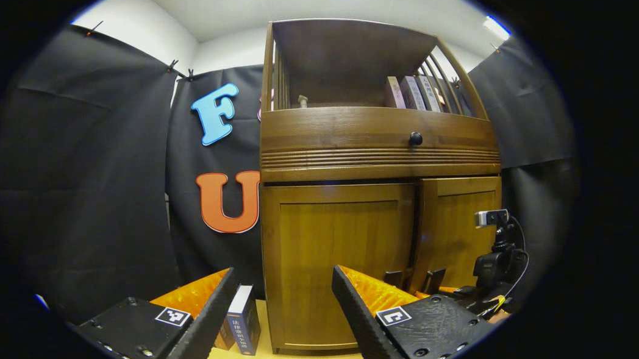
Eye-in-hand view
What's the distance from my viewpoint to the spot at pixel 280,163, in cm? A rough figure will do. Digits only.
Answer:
31
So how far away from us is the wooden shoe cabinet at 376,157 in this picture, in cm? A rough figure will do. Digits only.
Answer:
31
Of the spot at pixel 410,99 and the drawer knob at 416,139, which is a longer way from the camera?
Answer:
spot at pixel 410,99
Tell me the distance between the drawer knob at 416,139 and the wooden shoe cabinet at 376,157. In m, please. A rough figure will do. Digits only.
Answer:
0.08
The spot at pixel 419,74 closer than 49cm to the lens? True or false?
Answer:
False
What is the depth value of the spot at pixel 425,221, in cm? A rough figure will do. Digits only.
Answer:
31
